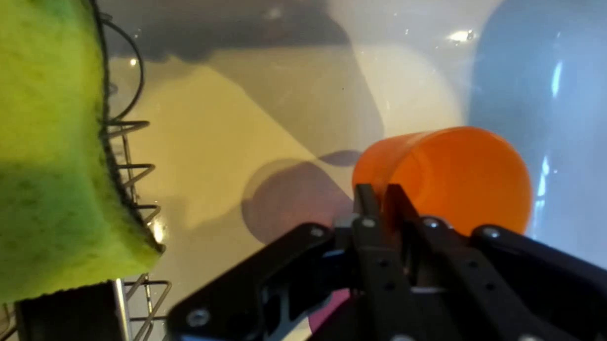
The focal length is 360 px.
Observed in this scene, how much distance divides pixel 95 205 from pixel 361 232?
0.09 meters

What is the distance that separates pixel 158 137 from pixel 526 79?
295mm

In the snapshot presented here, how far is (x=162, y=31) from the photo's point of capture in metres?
0.28

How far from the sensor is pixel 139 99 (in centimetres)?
29.0

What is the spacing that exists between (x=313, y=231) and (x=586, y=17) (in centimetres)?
29.2

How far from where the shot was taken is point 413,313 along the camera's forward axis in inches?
3.00

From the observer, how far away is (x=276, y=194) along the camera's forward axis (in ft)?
1.01

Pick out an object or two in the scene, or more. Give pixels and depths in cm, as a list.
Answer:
- yellow sponge (46, 138): 11.8 cm
- orange cup (471, 176): 19.9 cm

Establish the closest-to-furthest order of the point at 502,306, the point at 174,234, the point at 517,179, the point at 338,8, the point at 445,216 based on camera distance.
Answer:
the point at 502,306 < the point at 517,179 < the point at 445,216 < the point at 338,8 < the point at 174,234

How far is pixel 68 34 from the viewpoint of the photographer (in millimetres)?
118

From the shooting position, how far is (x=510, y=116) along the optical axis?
287mm

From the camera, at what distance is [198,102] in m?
0.29

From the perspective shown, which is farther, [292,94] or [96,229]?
[292,94]

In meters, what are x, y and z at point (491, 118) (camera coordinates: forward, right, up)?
(0.289, 0.152, 0.042)

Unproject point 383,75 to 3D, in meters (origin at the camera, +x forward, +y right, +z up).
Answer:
(0.285, 0.063, 0.075)

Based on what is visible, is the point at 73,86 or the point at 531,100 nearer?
the point at 73,86

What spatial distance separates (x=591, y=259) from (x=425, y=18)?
258 millimetres

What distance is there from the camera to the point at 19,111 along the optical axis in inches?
4.50
